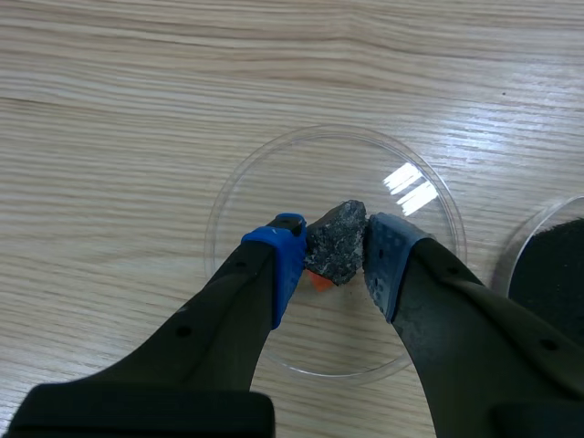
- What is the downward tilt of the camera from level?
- About 81 degrees.
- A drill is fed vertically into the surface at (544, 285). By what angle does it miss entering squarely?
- About 4 degrees.
